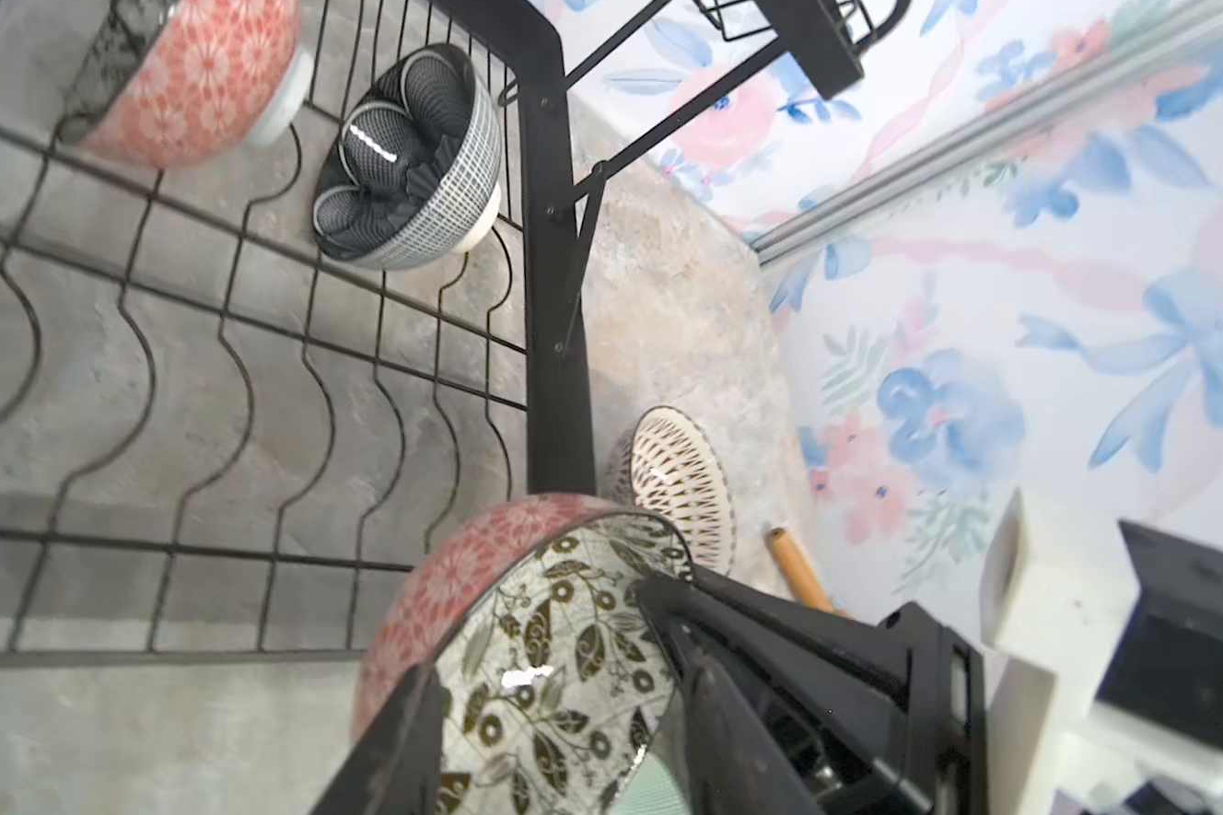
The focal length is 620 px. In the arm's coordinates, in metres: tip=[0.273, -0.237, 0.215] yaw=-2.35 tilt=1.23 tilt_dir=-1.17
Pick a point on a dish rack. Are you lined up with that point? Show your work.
Dish rack: at (75, 426)
Where the gripper would land if lowered vertically: (141, 737)
Gap right in the picture ~ -0.053 m
Gap up in the picture ~ 0.088 m
Picture right, in the arm's axes = (cos(yaw), sin(yaw)) = (cos(-2.35), sin(-2.35)) = (-0.703, -0.711)
Picture up, in the arm's axes = (-sin(yaw), cos(yaw)) = (0.711, -0.703)
Move = gap right * picture right + gap up * picture up = -0.053 * (-0.703, -0.711) + 0.088 * (0.711, -0.703) = (0.100, -0.024) m
Goal = tip + move = (0.273, -0.237) + (0.100, -0.024) = (0.373, -0.261) m
Distance to move = sqrt(0.100**2 + (-0.024)**2) = 0.103 m
Lined up (within 0.02 m)? 0.103 >= 0.02, so no
